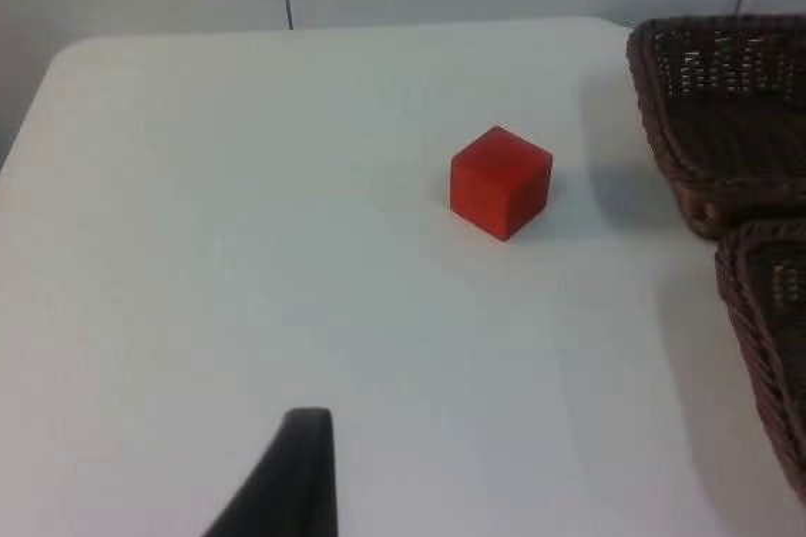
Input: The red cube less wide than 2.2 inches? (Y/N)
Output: N
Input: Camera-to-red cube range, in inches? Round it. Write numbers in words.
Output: Twenty-two inches
